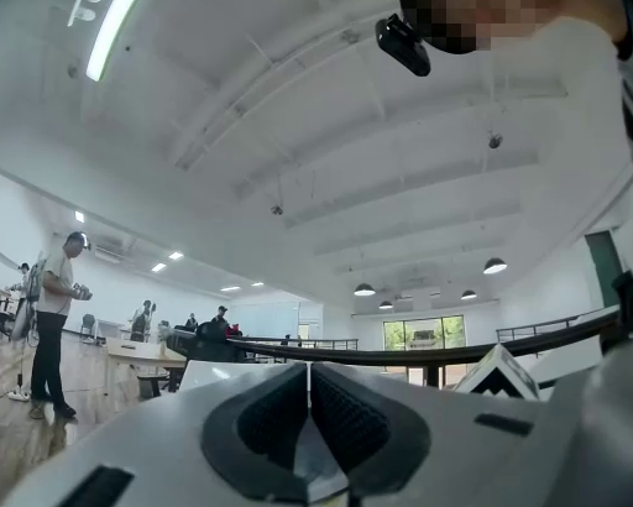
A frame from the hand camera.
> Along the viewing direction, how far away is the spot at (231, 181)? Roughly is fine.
The spot at (231, 181) sits about 3.09 m away.
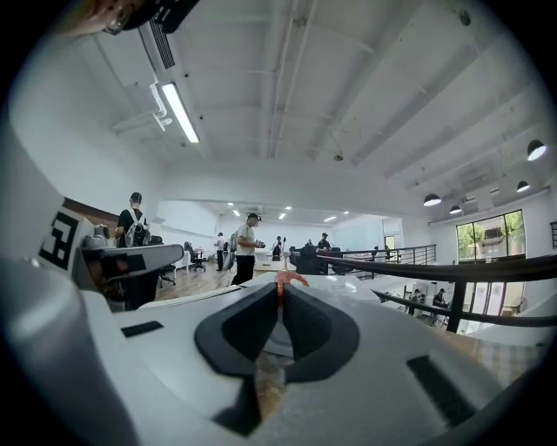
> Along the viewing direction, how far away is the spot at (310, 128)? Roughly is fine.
The spot at (310, 128) sits about 2.51 m away.
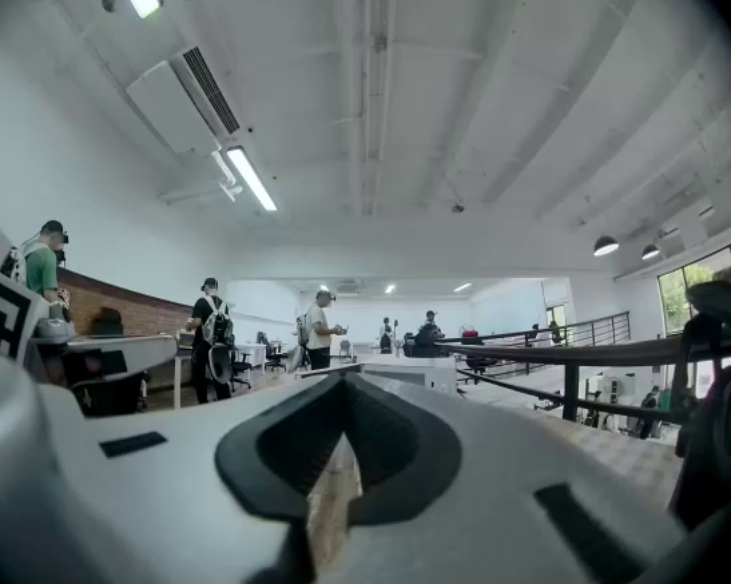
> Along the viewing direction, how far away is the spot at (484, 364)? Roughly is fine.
The spot at (484, 364) sits about 3.85 m away.
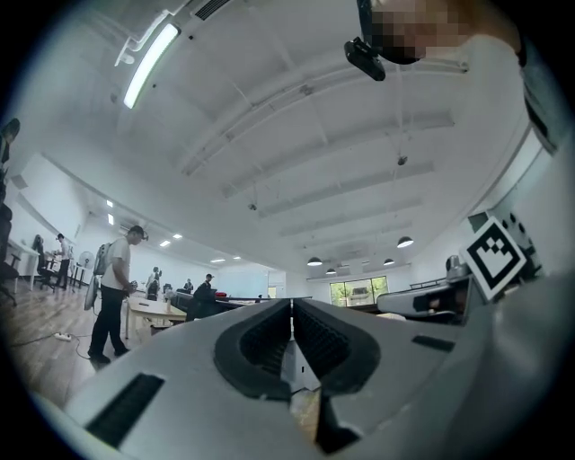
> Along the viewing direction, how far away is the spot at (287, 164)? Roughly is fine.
The spot at (287, 164) sits about 2.68 m away.
